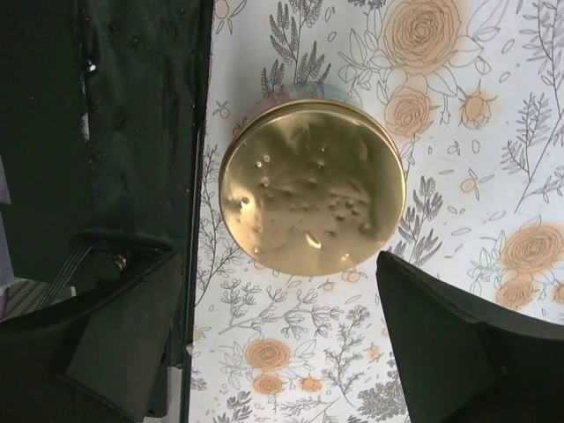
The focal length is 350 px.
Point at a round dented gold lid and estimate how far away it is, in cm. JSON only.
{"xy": [312, 184], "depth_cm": 14.7}
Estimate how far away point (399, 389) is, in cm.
31.8
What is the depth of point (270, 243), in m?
0.161
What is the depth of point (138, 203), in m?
0.230
